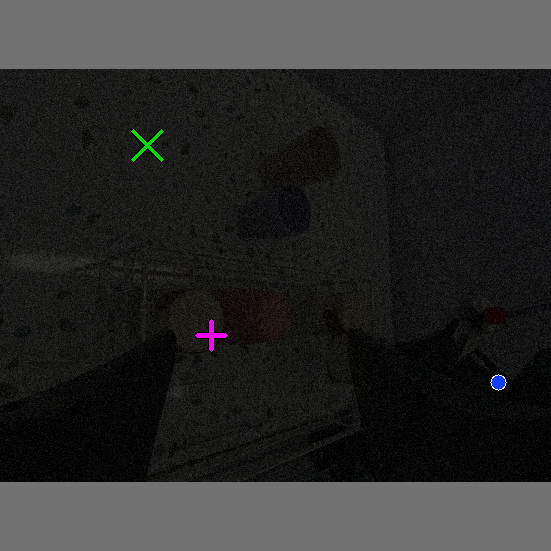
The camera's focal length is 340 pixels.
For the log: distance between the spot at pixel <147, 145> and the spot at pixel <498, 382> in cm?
53.1 centimeters
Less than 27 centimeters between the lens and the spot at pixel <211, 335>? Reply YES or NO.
NO
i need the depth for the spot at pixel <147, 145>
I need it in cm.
45.8 centimeters
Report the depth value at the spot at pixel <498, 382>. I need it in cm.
37.6 centimeters
